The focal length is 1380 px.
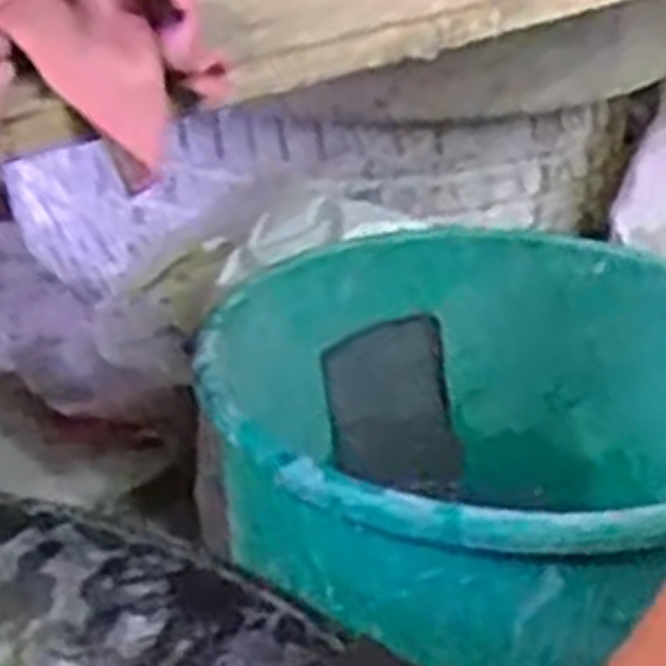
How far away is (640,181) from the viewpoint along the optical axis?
1.13 m

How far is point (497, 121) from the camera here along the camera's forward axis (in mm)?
1086

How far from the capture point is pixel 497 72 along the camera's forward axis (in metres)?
1.01

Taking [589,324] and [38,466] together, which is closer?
[589,324]

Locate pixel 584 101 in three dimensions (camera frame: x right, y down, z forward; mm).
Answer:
(199, -183, 1102)

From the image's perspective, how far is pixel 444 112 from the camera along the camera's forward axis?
106.7cm

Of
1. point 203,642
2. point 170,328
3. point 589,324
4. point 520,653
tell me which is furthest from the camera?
point 170,328

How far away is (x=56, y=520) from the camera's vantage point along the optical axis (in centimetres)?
54.5

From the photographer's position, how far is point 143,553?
53.1 centimetres

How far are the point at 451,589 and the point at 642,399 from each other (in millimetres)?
249

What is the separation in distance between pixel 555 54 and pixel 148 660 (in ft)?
2.18

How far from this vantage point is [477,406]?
2.519 ft

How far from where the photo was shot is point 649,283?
71.7 centimetres

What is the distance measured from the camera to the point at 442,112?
3.498 feet

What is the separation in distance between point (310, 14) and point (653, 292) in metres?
0.23

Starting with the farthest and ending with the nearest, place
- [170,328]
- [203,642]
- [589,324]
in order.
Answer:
[170,328]
[589,324]
[203,642]

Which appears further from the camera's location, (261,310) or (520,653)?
(261,310)

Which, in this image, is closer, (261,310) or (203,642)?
(203,642)

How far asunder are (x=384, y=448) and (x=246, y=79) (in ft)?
0.86

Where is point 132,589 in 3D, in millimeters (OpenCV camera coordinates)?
(-75, 96, 515)

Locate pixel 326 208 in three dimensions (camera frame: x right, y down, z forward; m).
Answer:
(-0.004, -0.079, 0.887)

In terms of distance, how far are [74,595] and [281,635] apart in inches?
3.36

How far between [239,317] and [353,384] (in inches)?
4.66
